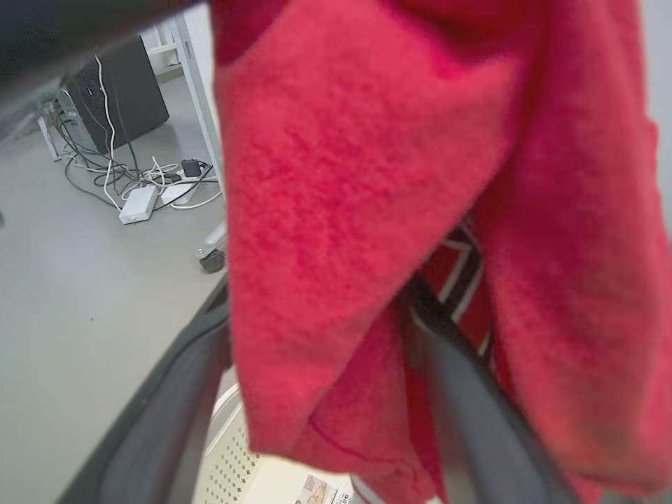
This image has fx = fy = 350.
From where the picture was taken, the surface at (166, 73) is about 2669 millimeters away.
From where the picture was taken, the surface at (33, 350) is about 738 millimeters away.
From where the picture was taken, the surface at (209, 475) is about 416 millimeters away.
